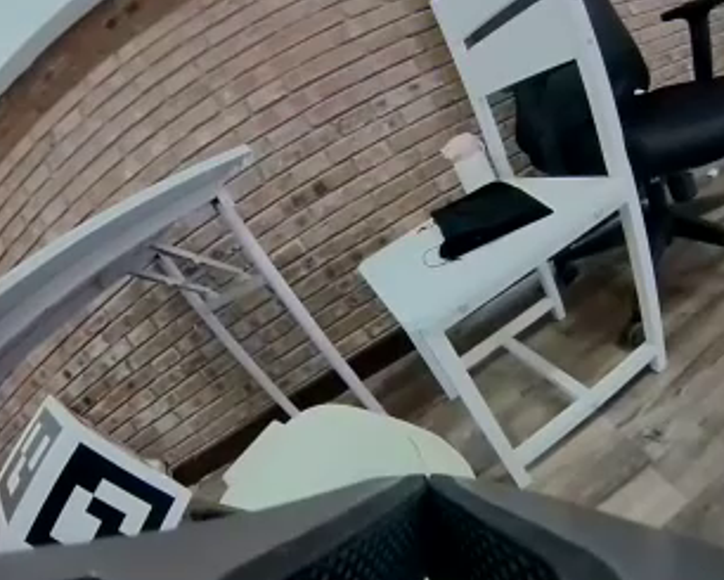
the spot at <332, 301> camera range (cm)	111
camera range to the spot at <710, 387> (cm)	44
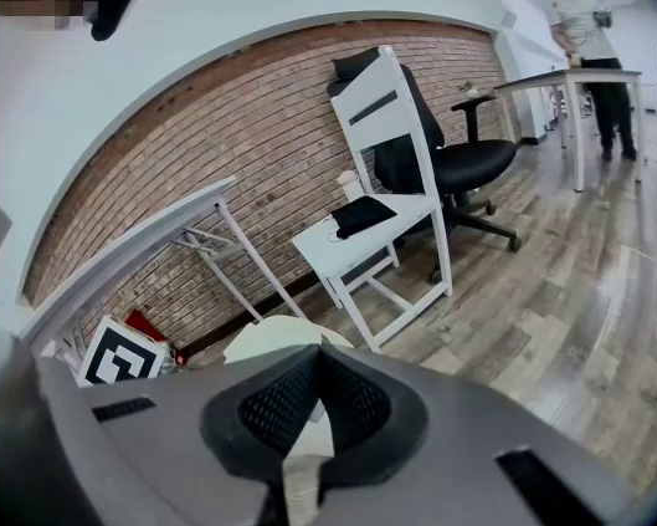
the spot at <498, 259> camera range (cm)	65
camera range to the spot at <386, 207> (cm)	51
